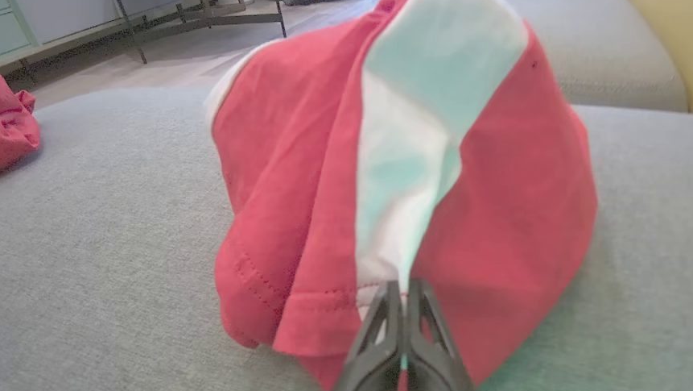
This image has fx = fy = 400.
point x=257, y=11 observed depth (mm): 3112
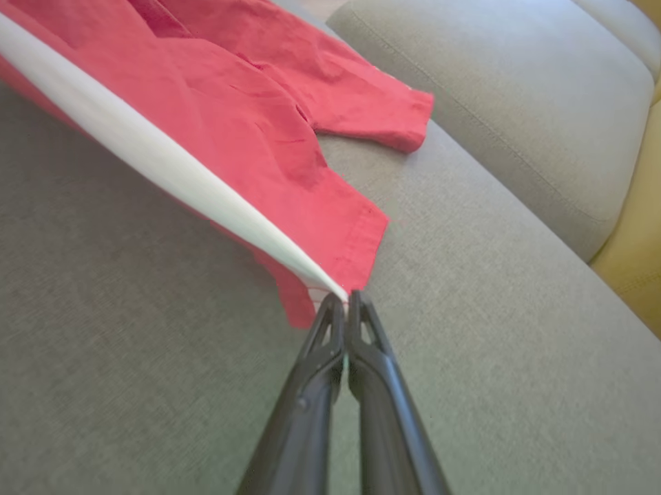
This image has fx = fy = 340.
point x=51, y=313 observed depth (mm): 152
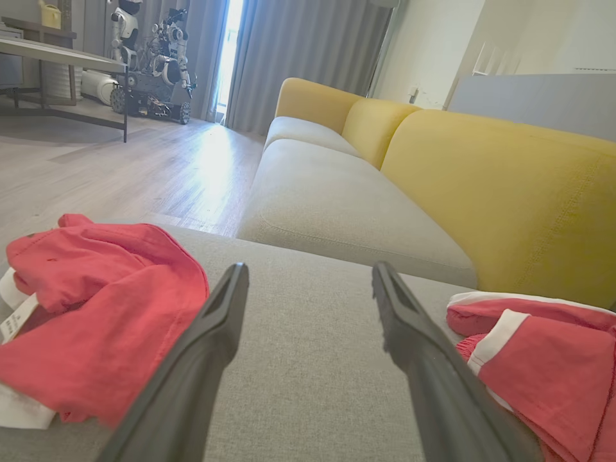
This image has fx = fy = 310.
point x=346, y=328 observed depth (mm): 324
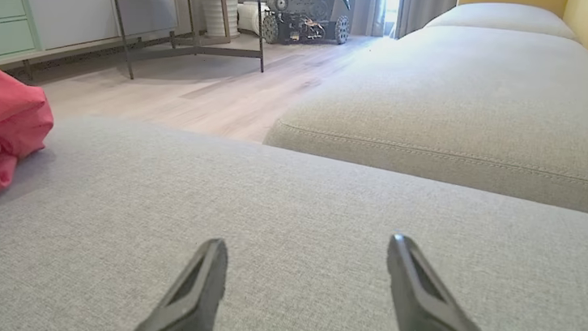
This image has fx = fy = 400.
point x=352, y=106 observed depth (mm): 591
